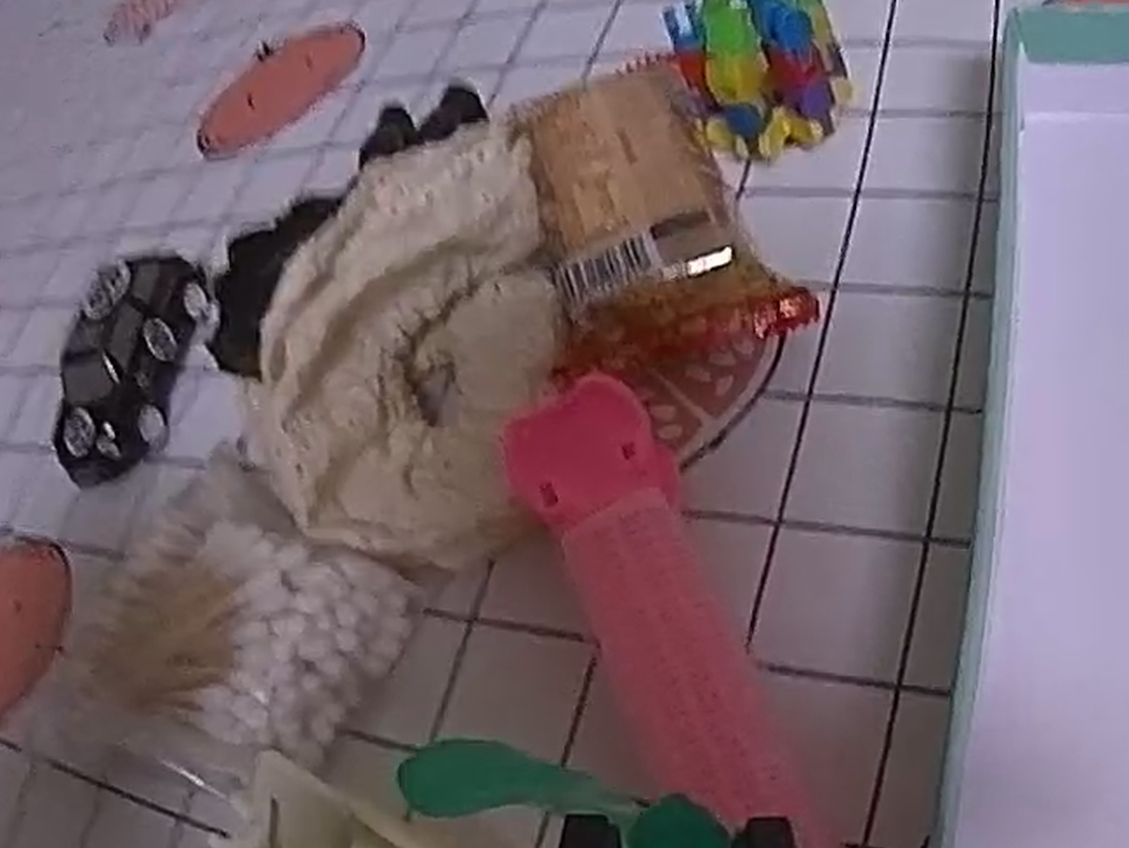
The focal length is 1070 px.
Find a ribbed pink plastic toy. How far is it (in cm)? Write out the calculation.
Location: (589, 466)
Opposite edges: (615, 696), (739, 636)
Size in pixels = √((739 - 615)² + (696 - 636)²) = 138 px
Actual size ≈ 2.3 cm
Distance from the camera = focal length × actual size / size in pixels = 1070 × 2.3 / 138 = 17.8 cm
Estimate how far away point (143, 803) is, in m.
0.222
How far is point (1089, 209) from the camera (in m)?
0.210
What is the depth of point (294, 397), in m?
0.196
